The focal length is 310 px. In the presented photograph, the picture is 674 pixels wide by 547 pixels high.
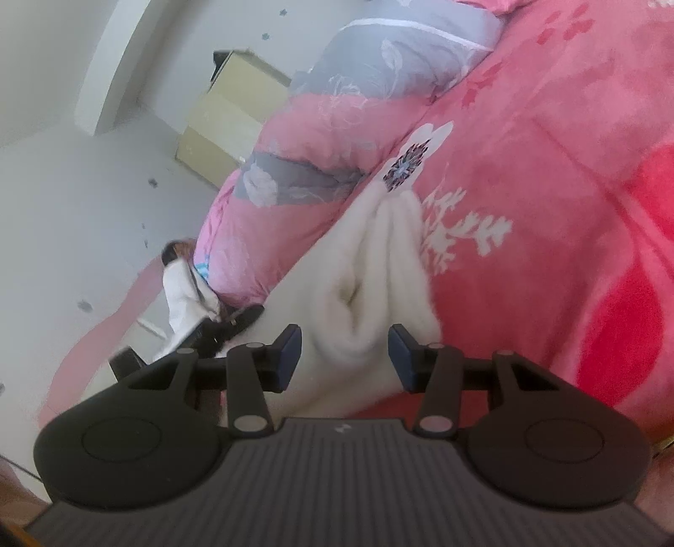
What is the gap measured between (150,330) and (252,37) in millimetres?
2606

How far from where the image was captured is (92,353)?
1066mm

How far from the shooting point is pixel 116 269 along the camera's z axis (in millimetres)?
1520

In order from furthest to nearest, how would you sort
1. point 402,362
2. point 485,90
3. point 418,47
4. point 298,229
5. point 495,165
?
1. point 298,229
2. point 418,47
3. point 485,90
4. point 495,165
5. point 402,362

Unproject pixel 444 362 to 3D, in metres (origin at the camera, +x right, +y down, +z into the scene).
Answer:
(0.029, 0.029, 0.084)

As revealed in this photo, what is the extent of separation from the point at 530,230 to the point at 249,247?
0.674 meters

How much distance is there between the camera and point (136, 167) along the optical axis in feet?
7.193

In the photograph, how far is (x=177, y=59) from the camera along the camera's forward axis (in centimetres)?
240.1

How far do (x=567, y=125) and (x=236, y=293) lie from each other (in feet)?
2.633

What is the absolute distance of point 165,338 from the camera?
4.412 ft

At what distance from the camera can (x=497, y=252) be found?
0.164 metres

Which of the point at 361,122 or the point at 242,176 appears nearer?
the point at 361,122

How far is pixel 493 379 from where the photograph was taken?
0.244 ft

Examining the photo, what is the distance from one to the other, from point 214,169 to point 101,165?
106.8cm

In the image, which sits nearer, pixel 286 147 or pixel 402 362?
pixel 402 362

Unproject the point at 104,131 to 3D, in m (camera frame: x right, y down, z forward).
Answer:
(-2.289, -1.245, 2.181)

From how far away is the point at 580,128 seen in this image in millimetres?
145

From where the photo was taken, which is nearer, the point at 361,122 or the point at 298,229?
the point at 361,122

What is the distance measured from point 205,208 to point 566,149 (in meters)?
2.701

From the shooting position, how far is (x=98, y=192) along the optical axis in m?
1.756

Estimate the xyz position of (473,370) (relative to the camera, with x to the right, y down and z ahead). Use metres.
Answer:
(0.037, 0.031, 0.081)

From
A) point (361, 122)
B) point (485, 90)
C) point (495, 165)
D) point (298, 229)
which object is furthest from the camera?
point (298, 229)
